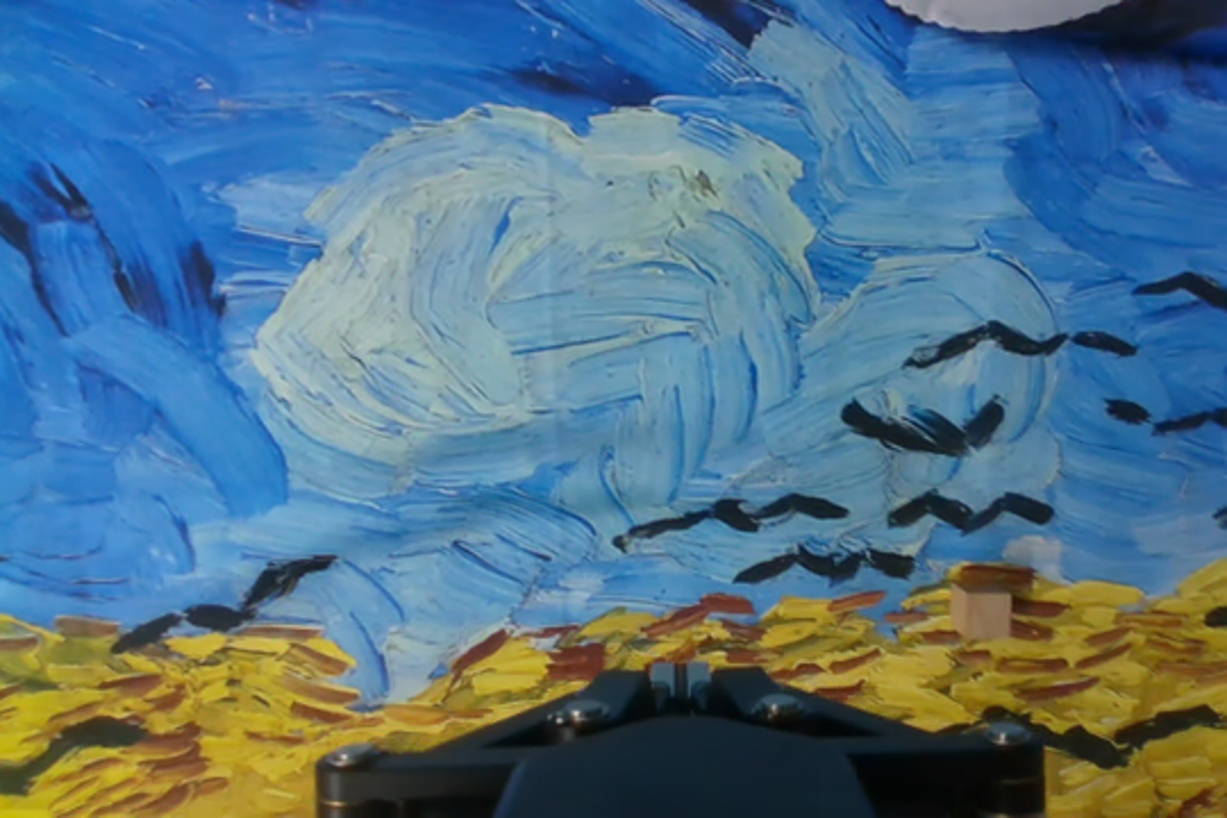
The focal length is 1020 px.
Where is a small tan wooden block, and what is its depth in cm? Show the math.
Location: (978, 603)
Edge pixels: (950, 612), (1010, 612)
Size in pixels = 1010 - 950 = 60 px
True size ≈ 2.4 cm
Depth = focal length * true size / size in pixels = 1020 * 2.4 / 60 = 40.8 cm
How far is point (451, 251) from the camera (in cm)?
41.0
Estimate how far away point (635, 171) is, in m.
0.416
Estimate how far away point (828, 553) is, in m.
0.442
